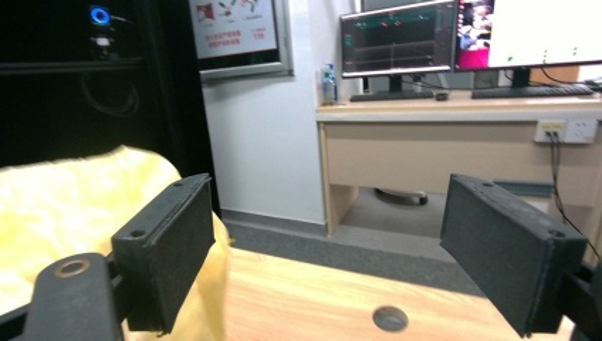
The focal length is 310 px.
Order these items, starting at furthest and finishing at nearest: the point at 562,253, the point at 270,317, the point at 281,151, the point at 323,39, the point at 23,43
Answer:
the point at 281,151, the point at 323,39, the point at 23,43, the point at 270,317, the point at 562,253

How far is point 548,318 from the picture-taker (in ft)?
0.22

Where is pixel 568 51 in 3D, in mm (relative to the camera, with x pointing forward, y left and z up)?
(1289, -1133, 502)

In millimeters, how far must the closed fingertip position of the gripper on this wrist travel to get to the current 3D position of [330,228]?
1680

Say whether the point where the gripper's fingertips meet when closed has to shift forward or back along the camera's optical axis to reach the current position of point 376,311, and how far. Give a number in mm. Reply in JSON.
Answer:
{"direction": "forward", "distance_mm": 343}

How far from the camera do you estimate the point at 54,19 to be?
118.6 cm

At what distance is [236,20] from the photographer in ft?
5.00

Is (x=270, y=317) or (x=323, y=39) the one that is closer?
(x=270, y=317)

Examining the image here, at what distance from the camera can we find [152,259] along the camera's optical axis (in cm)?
6.5

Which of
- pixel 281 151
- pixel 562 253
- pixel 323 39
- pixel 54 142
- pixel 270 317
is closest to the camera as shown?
pixel 562 253

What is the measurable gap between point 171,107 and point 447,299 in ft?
4.78

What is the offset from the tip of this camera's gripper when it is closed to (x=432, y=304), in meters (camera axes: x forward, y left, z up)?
(0.345, -0.189, -0.191)

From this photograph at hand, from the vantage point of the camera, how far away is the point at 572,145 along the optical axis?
1.12 metres

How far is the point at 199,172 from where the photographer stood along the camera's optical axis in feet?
5.46

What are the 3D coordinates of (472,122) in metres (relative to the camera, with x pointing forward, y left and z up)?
(1.251, -0.704, 0.197)

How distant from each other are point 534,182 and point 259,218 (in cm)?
141.2

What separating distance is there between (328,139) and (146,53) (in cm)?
96.5

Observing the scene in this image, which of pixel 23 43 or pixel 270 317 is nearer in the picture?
pixel 270 317

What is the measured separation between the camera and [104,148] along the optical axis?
4.756 feet

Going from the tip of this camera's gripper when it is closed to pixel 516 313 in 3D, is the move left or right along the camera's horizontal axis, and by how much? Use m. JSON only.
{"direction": "right", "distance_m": 0.043}

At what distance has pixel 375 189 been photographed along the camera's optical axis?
2.25m

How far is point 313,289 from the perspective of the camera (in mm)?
514

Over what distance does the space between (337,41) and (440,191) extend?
0.98 meters

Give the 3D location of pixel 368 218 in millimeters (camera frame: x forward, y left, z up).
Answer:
(1895, -423, -289)

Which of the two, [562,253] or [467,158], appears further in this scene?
[467,158]

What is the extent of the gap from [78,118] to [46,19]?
0.39 metres

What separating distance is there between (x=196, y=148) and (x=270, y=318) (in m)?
1.31
